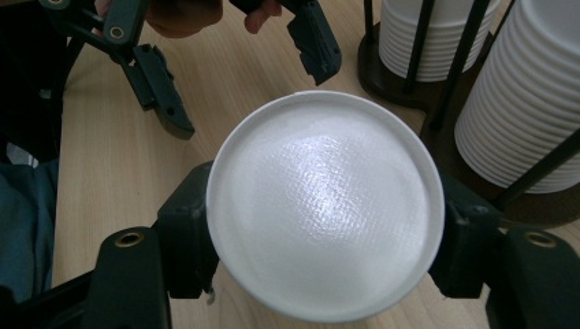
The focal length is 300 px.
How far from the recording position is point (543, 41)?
4.46 inches

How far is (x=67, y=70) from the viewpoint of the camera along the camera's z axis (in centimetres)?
32.7

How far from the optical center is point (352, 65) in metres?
0.269

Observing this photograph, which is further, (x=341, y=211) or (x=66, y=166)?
(x=66, y=166)

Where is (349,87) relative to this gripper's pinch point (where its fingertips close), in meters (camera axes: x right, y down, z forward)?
(0.043, -0.073, 0.145)

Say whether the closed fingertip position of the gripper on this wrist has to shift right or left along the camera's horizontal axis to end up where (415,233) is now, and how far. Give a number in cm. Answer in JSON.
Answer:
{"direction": "right", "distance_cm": 2.1}

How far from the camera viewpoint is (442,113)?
0.195m

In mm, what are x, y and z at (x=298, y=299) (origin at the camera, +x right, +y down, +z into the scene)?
(2, 30, 66)

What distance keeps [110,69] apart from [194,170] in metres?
0.329

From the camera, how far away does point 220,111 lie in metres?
0.274

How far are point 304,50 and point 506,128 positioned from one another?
0.115 metres

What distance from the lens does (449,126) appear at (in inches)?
8.16

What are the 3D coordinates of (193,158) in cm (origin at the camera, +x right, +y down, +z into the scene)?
(-8.2, -0.5, 25.4)

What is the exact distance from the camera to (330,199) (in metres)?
0.074

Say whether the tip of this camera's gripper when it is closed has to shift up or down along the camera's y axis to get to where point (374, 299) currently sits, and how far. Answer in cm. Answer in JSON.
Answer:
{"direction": "down", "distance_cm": 2.4}

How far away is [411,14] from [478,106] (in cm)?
7.4

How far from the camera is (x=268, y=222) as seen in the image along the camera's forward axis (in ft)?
0.239

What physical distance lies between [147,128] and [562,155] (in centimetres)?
29.7

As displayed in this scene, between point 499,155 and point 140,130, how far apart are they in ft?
0.941

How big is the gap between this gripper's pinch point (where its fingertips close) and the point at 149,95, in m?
0.083

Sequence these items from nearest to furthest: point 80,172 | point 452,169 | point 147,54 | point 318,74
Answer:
point 147,54, point 318,74, point 452,169, point 80,172

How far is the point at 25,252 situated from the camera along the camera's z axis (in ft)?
0.741

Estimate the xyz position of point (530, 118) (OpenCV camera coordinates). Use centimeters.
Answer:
(10.9, -2.1, 13.4)

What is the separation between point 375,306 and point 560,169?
151 mm

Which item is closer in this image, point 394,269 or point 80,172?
point 394,269

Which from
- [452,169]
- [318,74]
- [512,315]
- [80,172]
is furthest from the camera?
[80,172]

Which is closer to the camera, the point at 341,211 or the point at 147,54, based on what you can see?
the point at 341,211
